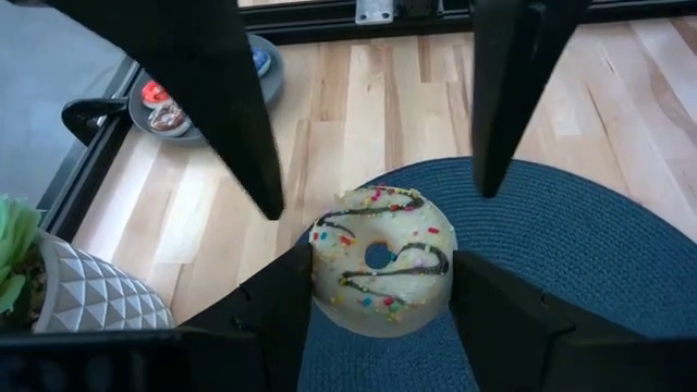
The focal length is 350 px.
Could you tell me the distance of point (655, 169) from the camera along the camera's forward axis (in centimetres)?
32.5

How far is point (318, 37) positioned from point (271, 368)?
0.489 metres

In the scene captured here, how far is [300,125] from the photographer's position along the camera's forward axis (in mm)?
406

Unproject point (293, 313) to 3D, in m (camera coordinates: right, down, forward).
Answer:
(-0.013, 0.025, 0.077)

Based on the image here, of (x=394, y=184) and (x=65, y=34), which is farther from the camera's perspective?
(x=65, y=34)

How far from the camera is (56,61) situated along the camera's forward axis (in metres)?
2.129

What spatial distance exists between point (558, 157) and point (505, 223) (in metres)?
0.097

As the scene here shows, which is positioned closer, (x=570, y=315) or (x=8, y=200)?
(x=570, y=315)

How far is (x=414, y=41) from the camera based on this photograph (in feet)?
1.522

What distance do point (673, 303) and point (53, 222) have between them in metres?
0.548

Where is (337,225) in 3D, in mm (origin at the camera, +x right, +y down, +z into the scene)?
(-4, 8, 107)

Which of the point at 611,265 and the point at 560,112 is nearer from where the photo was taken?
the point at 611,265

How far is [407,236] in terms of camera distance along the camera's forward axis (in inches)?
4.07

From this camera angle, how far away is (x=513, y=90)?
8.5 cm

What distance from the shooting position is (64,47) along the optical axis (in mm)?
2198

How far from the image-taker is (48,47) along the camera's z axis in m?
2.216

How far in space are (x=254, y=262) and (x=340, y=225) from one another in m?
0.234
